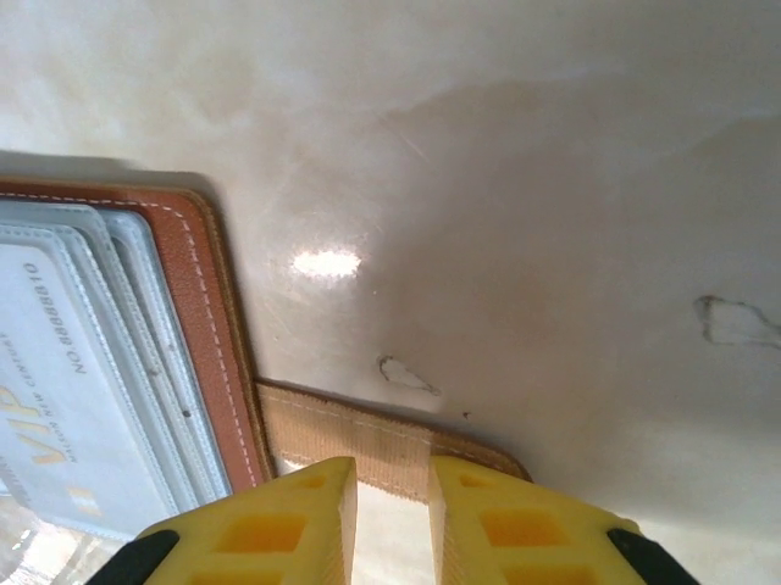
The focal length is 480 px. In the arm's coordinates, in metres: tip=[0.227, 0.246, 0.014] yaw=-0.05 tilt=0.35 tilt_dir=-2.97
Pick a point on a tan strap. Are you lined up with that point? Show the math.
Tan strap: at (331, 427)
Spot straight below the gripper: (402, 459)
Gap right in the picture ≈ -0.015 m
Gap up in the picture ≈ 0.004 m
Picture right, in the arm's axes = (cos(yaw), sin(yaw)) = (cos(-0.05), sin(-0.05)) = (0.999, -0.050)
Picture up, in the arm's axes = (-sin(yaw), cos(yaw)) = (0.050, 0.999)
Move = gap right * picture right + gap up * picture up = -0.015 * (0.999, -0.050) + 0.004 * (0.050, 0.999) = (-0.015, 0.005) m
Goal = tip + move = (0.227, 0.246) + (-0.015, 0.005) = (0.212, 0.251) m
Length of the move = sqrt((-0.015)^2 + 0.005^2) = 0.016 m
Lined up (within 0.02 m)? 0.016 < 0.02, so yes
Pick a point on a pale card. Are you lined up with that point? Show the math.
Pale card: at (73, 404)
Spot straight below the gripper: (402, 459)
Gap right in the picture ≈ -0.070 m
Gap up in the picture ≈ 0.005 m
Picture right, in the arm's axes = (cos(yaw), sin(yaw)) = (cos(-0.05), sin(-0.05)) = (0.999, -0.050)
Picture up, in the arm's axes = (-sin(yaw), cos(yaw)) = (0.050, 0.999)
Move = gap right * picture right + gap up * picture up = -0.070 * (0.999, -0.050) + 0.005 * (0.050, 0.999) = (-0.070, 0.008) m
Goal = tip + move = (0.227, 0.246) + (-0.070, 0.008) = (0.157, 0.254) m
Length of the move = sqrt((-0.070)^2 + 0.008^2) = 0.070 m
Lined up (within 0.02 m)? 0.070 >= 0.02, so no
